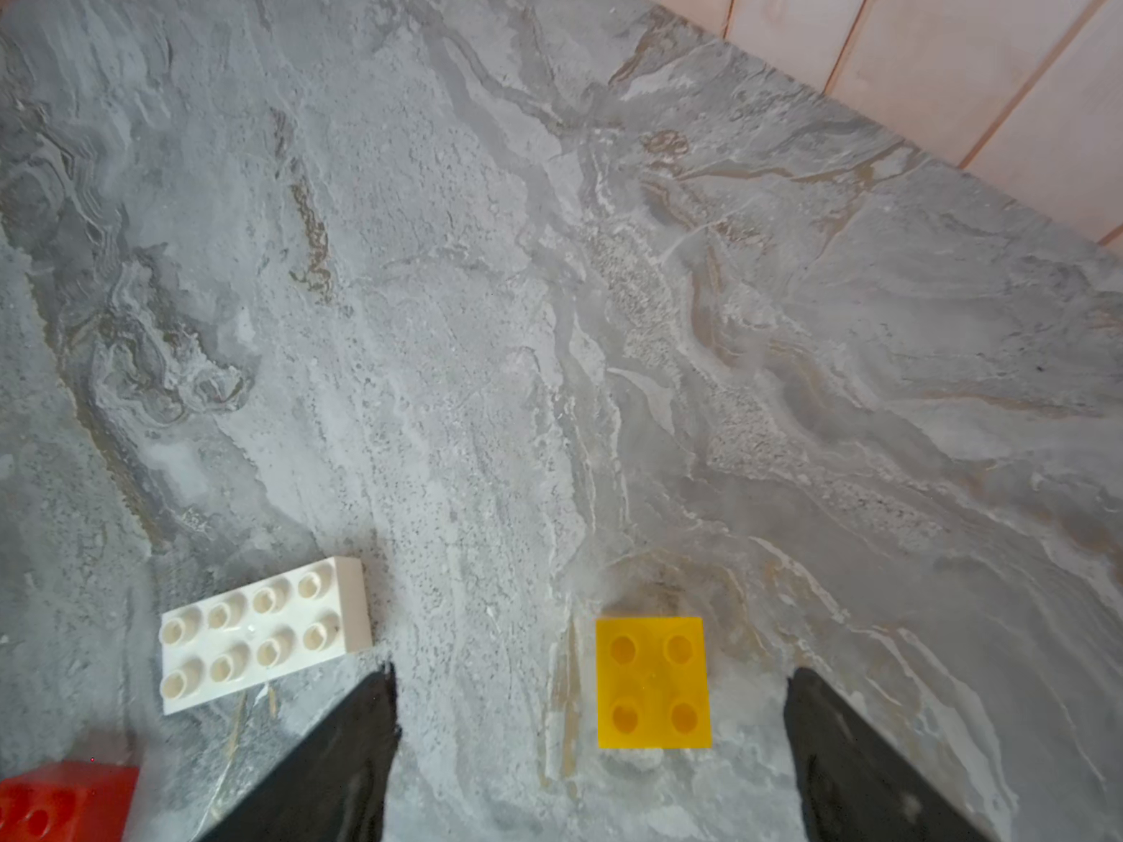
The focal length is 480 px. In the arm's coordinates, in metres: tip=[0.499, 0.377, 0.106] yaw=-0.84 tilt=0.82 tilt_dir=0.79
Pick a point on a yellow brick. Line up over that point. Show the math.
Yellow brick: at (653, 681)
Spot straight below the gripper: (605, 675)
Error right in the image ≈ 0.014 m
Error up in the image ≈ -0.001 m
Image right, in the arm's axes = (cos(yaw), sin(yaw)) = (cos(-0.84), sin(-0.84)) = (0.667, -0.745)
Image up, in the arm's axes = (-sin(yaw), cos(yaw)) = (0.745, 0.667)
Move = error right * image right + error up * image up = 0.014 * (0.667, -0.745) + (-0.001) * (0.745, 0.667) = (0.009, -0.011) m
Goal = tip + move = (0.499, 0.377) + (0.009, -0.011) = (0.508, 0.366) m
Distance to move = sqrt(0.009^2 + (-0.011)^2) = 0.014 m
Lined up to begin with (within 0.02 m)? 0.014 < 0.02, so yes
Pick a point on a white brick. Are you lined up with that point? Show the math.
White brick: at (262, 636)
Spot straight below the gripper: (605, 675)
Error right in the image ≈ -0.121 m
Error up in the image ≈ 0.008 m
Image right, in the arm's axes = (cos(yaw), sin(yaw)) = (cos(-0.84), sin(-0.84)) = (0.667, -0.745)
Image up, in the arm's axes = (-sin(yaw), cos(yaw)) = (0.745, 0.667)
Move = error right * image right + error up * image up = -0.121 * (0.667, -0.745) + 0.008 * (0.745, 0.667) = (-0.075, 0.095) m
Goal = tip + move = (0.499, 0.377) + (-0.075, 0.095) = (0.424, 0.472) m
Distance to move = sqrt((-0.075)^2 + 0.095^2) = 0.121 m
Lined up (within 0.02 m)? 0.121 >= 0.02, so no
